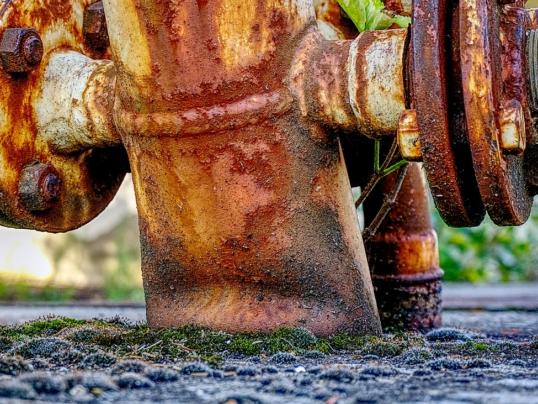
Q: What's the distance from my viewpoint to the rusted bolt at <511, 126>? (Unit: centimeters) No need to be exact.
A: 65 cm
